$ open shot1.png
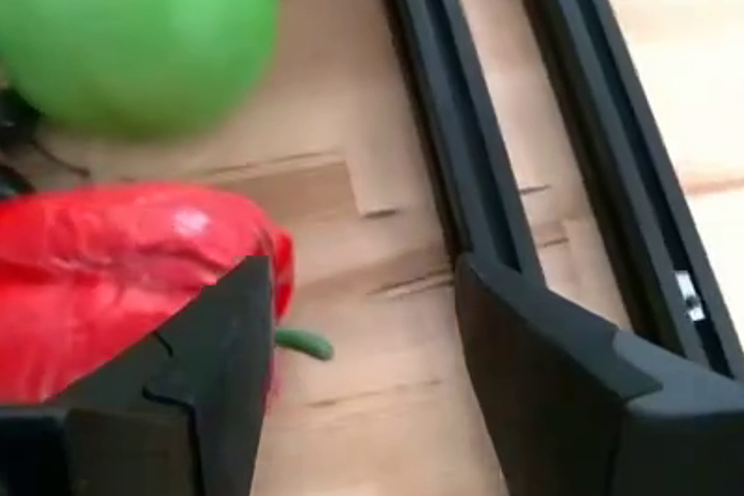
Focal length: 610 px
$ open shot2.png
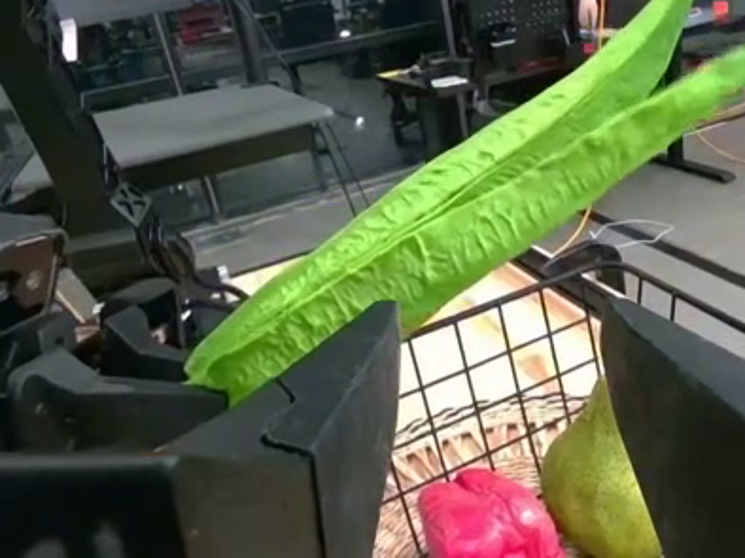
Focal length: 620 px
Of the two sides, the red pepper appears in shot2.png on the right.
